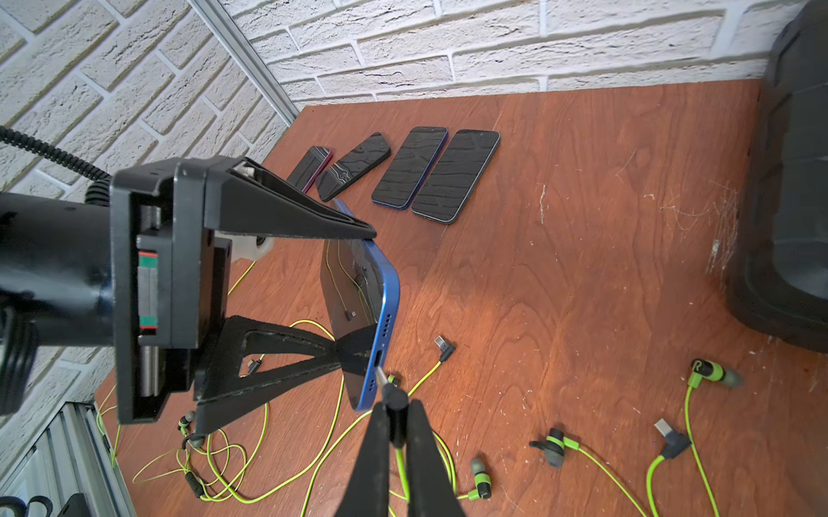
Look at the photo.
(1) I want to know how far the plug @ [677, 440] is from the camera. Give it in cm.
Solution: about 19.5 centimeters
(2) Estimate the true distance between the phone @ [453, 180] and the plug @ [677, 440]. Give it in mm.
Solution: about 311 millimeters
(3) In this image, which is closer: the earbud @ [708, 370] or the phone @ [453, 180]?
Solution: the earbud
